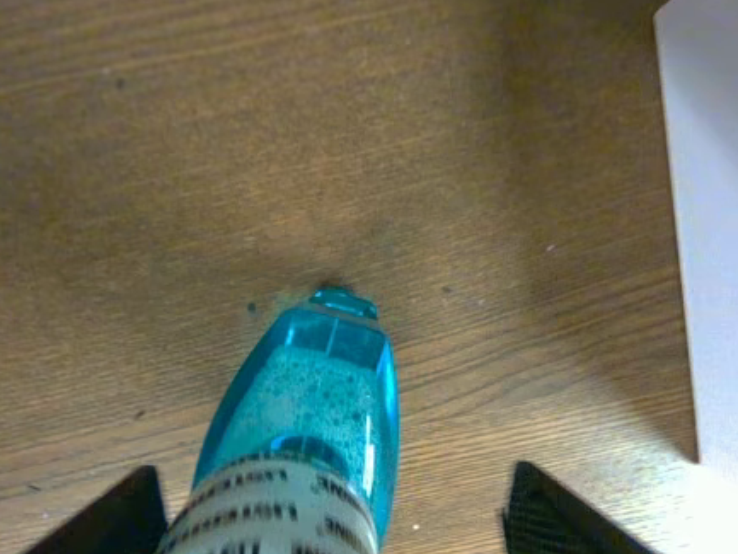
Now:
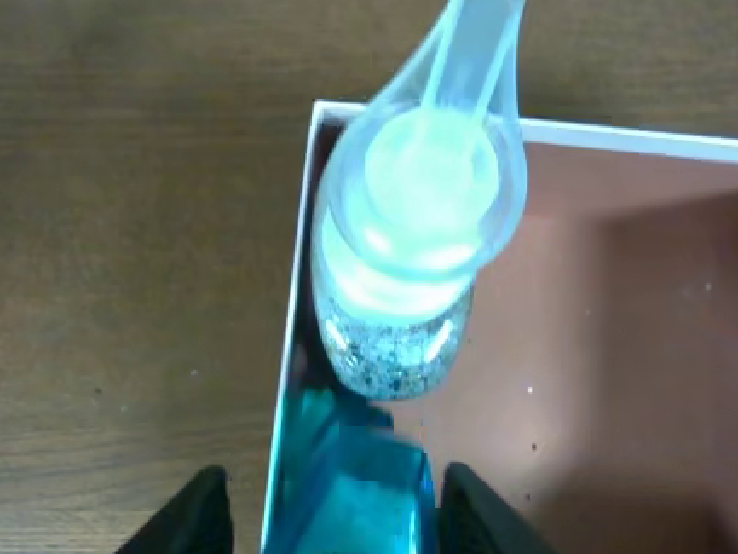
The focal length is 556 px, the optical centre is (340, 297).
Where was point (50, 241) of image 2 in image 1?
[347, 132]
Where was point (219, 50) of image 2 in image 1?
out of view
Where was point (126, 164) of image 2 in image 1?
[412, 21]
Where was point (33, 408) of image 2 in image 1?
[380, 322]
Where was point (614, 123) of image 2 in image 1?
out of view
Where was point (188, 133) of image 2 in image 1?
out of view
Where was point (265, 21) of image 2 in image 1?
out of view
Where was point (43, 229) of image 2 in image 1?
[335, 120]
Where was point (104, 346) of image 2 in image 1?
[442, 239]
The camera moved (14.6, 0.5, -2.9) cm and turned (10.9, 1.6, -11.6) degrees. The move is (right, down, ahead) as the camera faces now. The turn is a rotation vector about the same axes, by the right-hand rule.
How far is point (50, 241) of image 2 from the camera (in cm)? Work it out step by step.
In image 1: (347, 132)
Lens distortion: small
Without the rotation = (347, 132) rotated by (-10.9, -1.6, 11.6) degrees = (353, 245)
Parallax in x = 353 − 50 = 303 px
Pixels from centre = 353 − 340 = 13 px
Depth = (focal length × move right − pixels from centre × move ahead) ÷ parallax = (556 × 14.6 − 13 × (-2.9)) ÷ 303 = (8117.6 − (-37.7)) ÷ 303 = 8155.3 ÷ 303 = 26.9 cm
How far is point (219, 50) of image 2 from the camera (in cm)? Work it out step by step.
In image 1: out of view, so can't triangulate
Depth by eye ≈ 28.1 cm
